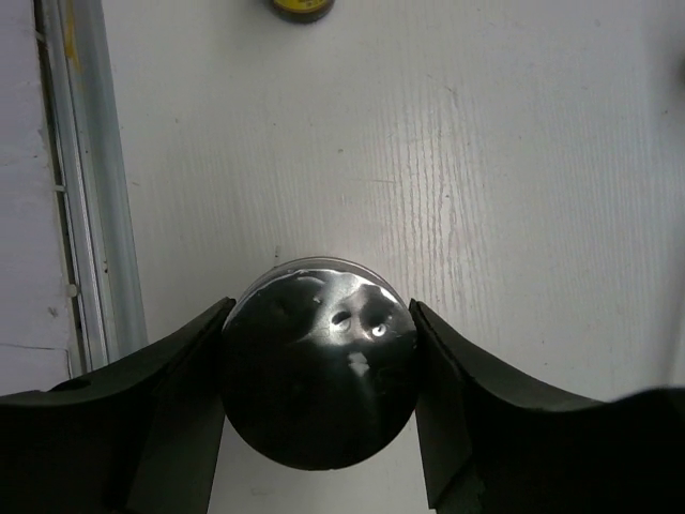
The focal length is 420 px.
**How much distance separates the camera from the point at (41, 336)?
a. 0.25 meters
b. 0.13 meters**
a

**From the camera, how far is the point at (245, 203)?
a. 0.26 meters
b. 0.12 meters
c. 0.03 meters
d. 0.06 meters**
a

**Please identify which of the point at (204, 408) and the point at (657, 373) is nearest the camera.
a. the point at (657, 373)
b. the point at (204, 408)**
b

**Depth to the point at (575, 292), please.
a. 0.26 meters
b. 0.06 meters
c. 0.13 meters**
a

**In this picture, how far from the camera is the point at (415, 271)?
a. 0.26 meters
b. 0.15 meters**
a

